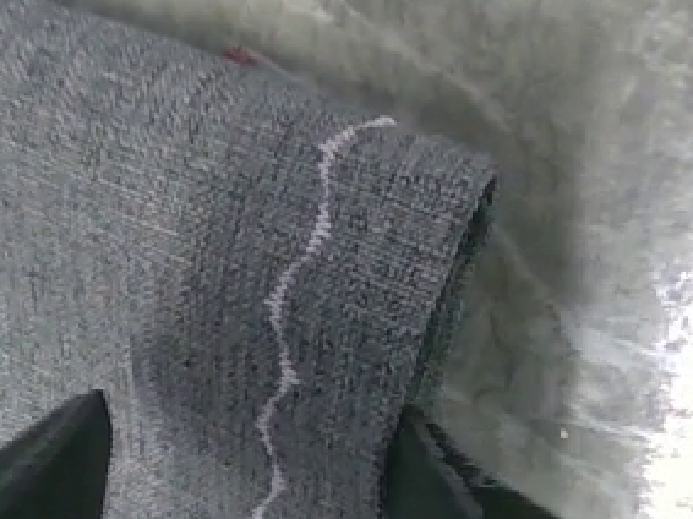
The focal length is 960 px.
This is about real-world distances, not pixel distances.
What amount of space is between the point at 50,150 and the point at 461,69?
6.9 centimetres

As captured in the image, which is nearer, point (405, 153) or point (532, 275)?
point (405, 153)

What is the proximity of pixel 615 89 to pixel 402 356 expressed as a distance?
0.06 meters

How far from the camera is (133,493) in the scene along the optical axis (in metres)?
0.17

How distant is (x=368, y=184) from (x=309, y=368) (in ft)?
0.10

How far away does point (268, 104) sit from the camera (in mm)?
146

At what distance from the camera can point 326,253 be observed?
143 millimetres

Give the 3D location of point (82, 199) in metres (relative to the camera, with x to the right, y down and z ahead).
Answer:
(-0.044, -0.010, 0.158)

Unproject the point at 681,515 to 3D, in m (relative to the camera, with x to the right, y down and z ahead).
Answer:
(0.056, 0.043, 0.163)

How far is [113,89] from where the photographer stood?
15.2 cm

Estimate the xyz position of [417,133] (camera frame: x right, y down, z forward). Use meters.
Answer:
(0.011, -0.021, 0.161)

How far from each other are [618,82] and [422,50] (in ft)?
0.10

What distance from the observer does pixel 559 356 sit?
163 millimetres

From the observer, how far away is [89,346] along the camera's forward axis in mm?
167

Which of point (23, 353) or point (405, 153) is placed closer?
point (405, 153)

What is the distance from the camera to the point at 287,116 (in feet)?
0.47

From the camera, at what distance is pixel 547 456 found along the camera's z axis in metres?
0.17

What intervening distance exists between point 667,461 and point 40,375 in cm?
11.2

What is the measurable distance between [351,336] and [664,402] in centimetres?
5.6

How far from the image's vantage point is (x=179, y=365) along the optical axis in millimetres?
159
